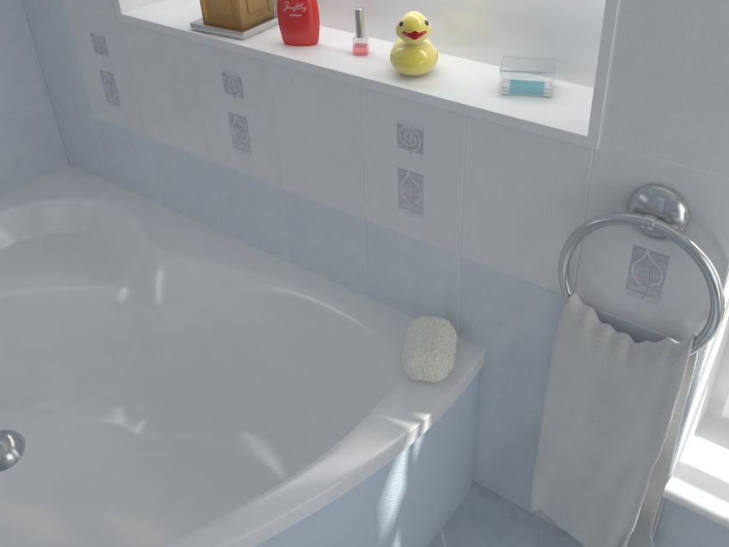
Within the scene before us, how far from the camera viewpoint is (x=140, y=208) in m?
2.24

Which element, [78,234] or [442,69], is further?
[78,234]

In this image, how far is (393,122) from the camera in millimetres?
1531

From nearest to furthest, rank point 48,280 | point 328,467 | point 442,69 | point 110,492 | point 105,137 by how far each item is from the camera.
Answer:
point 328,467
point 442,69
point 110,492
point 48,280
point 105,137

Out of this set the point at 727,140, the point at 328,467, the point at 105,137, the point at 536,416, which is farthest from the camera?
the point at 105,137

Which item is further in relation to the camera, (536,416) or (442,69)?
(536,416)

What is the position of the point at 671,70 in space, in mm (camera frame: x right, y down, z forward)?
(459, -303, 1131)

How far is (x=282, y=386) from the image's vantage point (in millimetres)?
1974

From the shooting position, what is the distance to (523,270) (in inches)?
59.2

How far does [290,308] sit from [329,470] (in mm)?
569

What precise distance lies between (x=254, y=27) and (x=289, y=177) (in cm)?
35

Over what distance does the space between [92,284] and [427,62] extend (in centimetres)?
115

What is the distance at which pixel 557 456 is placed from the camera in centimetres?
161

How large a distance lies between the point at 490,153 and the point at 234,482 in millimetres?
1081

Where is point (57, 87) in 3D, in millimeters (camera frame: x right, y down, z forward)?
(-912, -552, 2302)

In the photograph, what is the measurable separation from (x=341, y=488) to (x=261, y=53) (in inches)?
36.4

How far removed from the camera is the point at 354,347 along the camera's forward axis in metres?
1.80

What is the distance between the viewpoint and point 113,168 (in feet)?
7.64

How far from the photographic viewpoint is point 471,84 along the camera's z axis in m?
1.47

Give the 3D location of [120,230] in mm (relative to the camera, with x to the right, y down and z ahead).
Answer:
(-706, -126, 2242)

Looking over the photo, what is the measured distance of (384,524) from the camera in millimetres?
1606

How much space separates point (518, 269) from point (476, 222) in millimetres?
125
